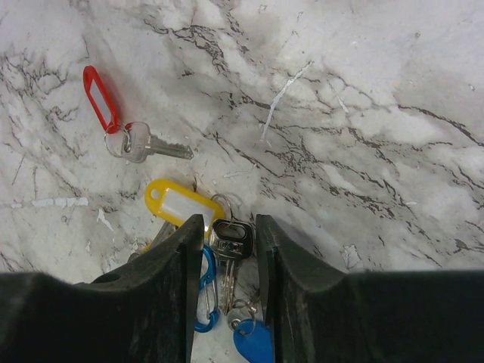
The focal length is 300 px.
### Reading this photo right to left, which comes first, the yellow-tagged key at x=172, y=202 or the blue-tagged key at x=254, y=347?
the blue-tagged key

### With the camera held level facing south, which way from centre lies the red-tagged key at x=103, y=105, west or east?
east

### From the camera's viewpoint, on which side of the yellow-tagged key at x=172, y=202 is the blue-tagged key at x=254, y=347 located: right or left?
right

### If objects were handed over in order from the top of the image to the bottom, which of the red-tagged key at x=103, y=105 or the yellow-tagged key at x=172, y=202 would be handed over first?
the red-tagged key

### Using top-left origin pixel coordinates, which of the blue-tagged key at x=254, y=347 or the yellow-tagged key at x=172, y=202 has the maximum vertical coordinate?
the blue-tagged key

